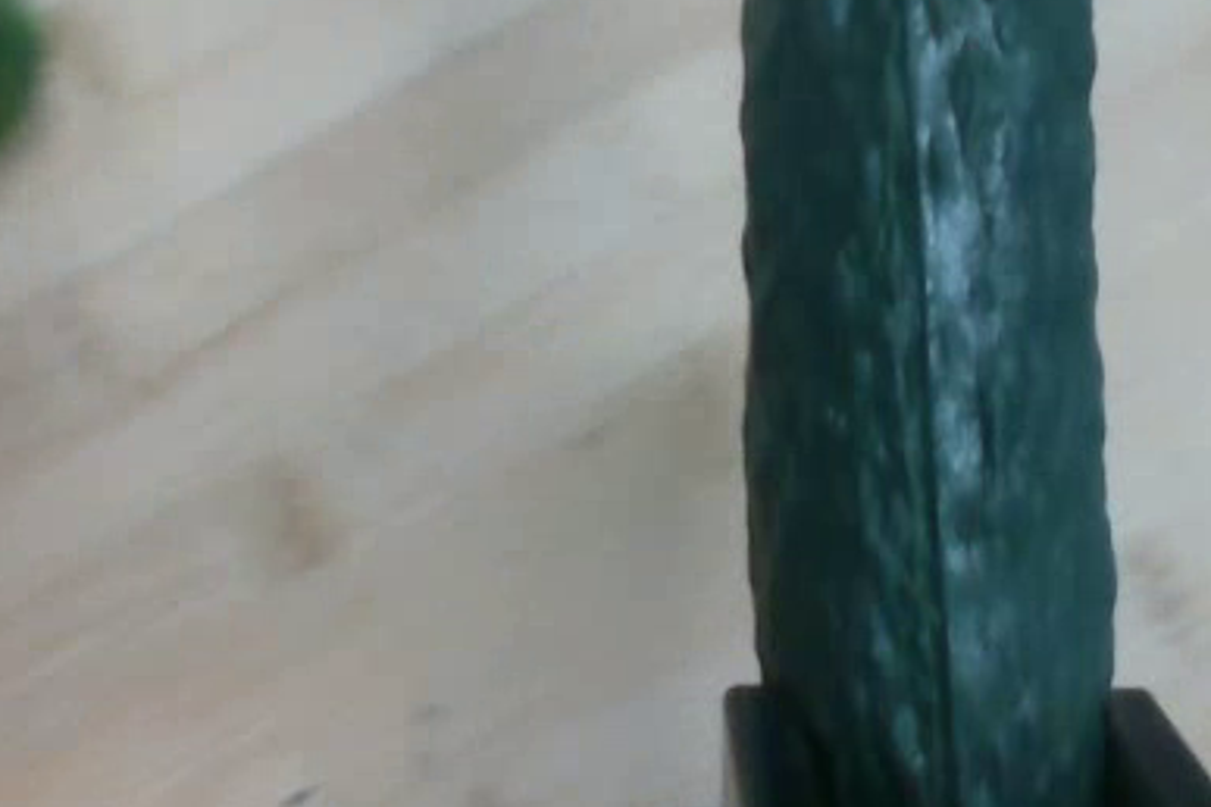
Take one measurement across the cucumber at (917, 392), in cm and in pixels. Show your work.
True span ~ 3.1 cm
Edges: (750, 399), (1100, 386)
Apparent span = sqrt((1100 - 750)**2 + (399 - 386)**2) = 350 px
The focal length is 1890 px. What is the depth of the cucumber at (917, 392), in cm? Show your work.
Distance from the camera = focal length * true span / apparent span = 1890 * 3.1 / 350 = 16.7 cm
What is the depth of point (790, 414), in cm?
16.5
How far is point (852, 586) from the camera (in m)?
0.159
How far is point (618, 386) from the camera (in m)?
0.348
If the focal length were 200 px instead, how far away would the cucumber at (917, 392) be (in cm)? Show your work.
Distance from the camera = focal length * true span / apparent span = 200 * 3.1 / 350 = 1.8 cm
